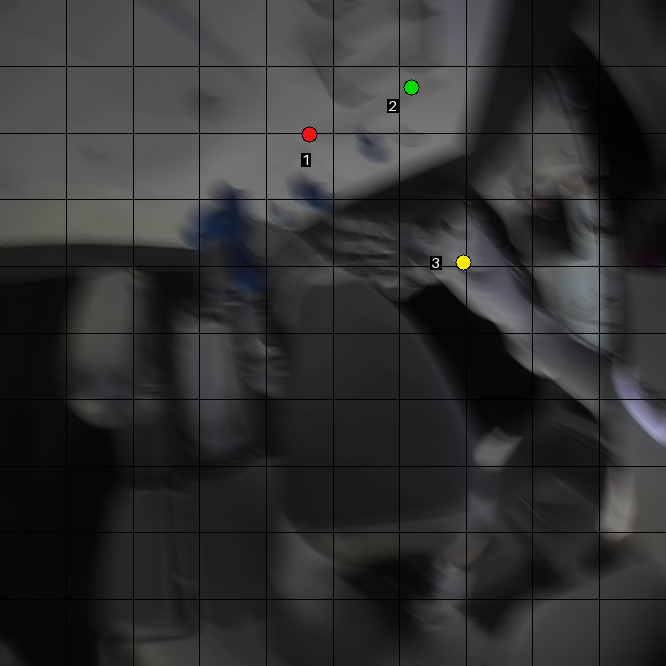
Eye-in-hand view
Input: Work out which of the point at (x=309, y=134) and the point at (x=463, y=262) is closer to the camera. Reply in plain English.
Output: Of the point at (x=309, y=134) and the point at (x=463, y=262), the shallower in depth is the point at (x=309, y=134).
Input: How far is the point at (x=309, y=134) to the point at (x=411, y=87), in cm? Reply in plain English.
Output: The Euclidean distance from the point at (x=309, y=134) to the point at (x=411, y=87) measures 9.3 centimeters.
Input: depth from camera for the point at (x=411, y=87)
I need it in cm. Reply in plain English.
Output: Relative to the camera, the point at (x=411, y=87) sits at a depth of 14.2 centimeters.
